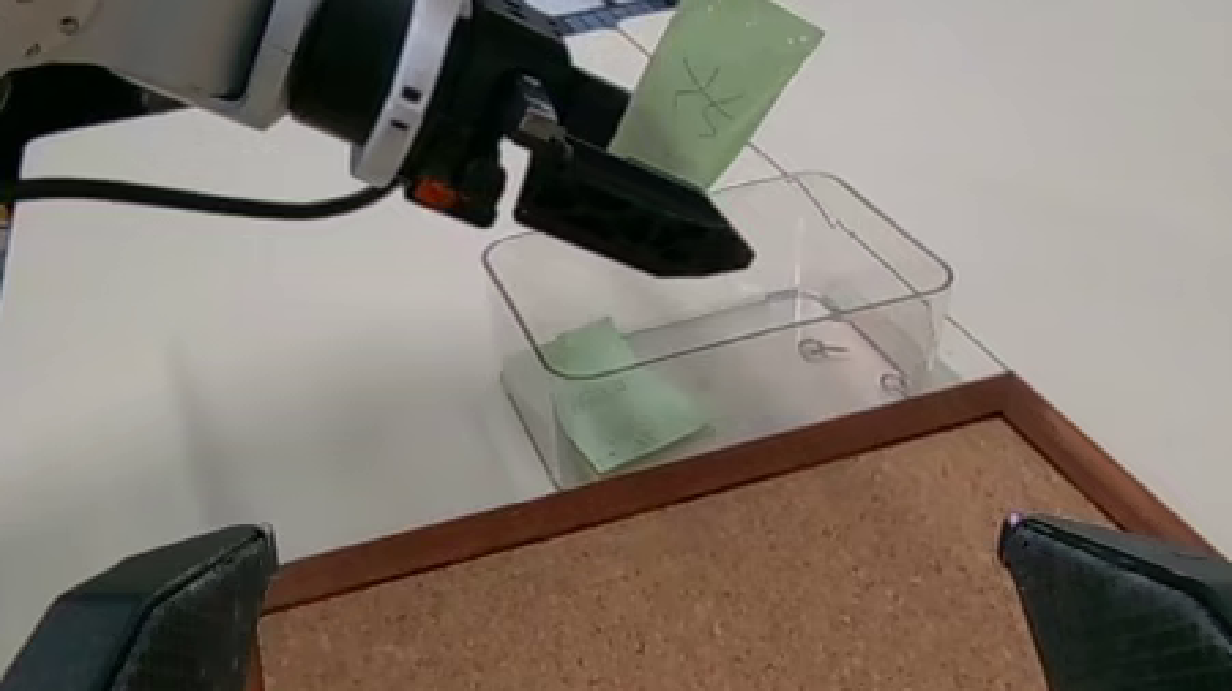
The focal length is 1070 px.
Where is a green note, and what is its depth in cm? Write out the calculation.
Pixel: (714, 75)
Edge pixels: (650, 54), (766, 116)
Size in pixels = sqrt((766 - 650)**2 + (116 - 54)**2) = 132 px
Actual size ~ 4.0 cm
Distance = focal length * actual size / size in pixels = 1070 * 4.0 / 132 = 32.4 cm
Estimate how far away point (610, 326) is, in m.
0.434
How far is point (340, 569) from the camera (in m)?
0.336
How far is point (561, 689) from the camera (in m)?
0.292
